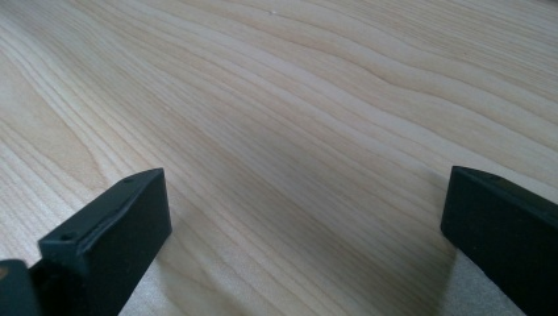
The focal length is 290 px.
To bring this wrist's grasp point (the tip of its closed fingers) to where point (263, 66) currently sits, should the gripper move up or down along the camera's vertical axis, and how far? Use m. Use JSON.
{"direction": "up", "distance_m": 0.042}

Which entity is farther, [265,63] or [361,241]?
[265,63]

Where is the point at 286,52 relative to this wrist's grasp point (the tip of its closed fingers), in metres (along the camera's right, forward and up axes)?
(-0.006, 0.004, 0.050)

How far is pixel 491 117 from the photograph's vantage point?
0.102 metres

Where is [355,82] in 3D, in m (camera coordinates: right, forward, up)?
(0.030, 0.109, 0.029)

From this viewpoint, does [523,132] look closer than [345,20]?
Yes

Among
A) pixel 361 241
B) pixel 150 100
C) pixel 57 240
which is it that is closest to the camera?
pixel 57 240

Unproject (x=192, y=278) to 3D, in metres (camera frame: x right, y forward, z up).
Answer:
(-0.023, 0.077, -0.033)

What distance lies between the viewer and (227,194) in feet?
0.289

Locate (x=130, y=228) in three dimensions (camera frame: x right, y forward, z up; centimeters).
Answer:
(-3.1, 5.9, -1.5)

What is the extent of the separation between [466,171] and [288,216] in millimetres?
48

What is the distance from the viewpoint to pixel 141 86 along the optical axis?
10.8cm

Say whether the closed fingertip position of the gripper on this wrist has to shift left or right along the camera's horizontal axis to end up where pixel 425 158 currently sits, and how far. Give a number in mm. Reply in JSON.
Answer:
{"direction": "right", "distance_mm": 40}

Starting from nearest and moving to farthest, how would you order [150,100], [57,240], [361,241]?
[57,240], [361,241], [150,100]

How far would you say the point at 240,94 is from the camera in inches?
4.18

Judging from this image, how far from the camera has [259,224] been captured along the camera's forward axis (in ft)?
0.275

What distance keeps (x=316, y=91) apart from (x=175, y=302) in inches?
3.21

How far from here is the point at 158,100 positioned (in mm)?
105

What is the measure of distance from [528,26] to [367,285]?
133 mm

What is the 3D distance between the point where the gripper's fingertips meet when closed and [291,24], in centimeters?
6.6

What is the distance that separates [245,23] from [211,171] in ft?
0.235

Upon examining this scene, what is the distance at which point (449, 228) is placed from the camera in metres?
0.080

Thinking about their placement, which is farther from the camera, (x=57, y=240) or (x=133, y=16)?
(x=133, y=16)

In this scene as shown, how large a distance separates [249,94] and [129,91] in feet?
0.148

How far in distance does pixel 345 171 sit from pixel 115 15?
12.2 cm

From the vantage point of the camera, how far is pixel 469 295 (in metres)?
0.075

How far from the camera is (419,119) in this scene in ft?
0.332
